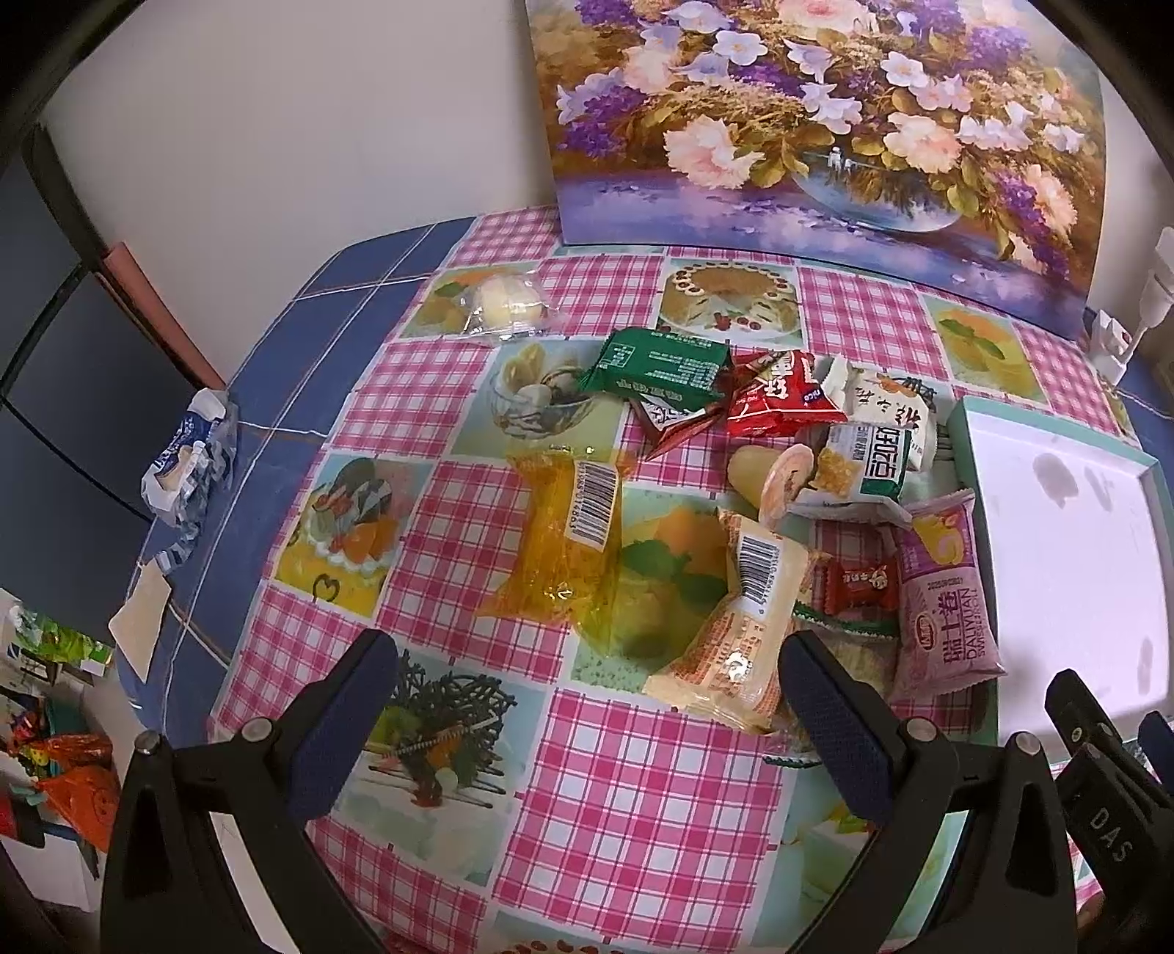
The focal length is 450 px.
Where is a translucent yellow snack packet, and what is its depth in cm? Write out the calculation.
Pixel: (569, 548)
Edge pixels: (541, 622), (570, 453)
Apparent span = √((570 - 541)² + (622 - 453)²) = 171 px
Actual span ≈ 8.6 cm
Distance = focal length · actual span / apparent span = 450 · 8.6 / 171 = 22.6 cm
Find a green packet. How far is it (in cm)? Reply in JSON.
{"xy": [679, 369], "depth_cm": 24.0}
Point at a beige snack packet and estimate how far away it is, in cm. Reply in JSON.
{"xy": [727, 674], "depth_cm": 17.4}
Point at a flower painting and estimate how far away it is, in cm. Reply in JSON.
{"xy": [715, 130], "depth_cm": 28.4}
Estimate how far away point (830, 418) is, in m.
0.23
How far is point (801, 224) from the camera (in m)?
0.32
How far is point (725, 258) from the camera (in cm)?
36.5
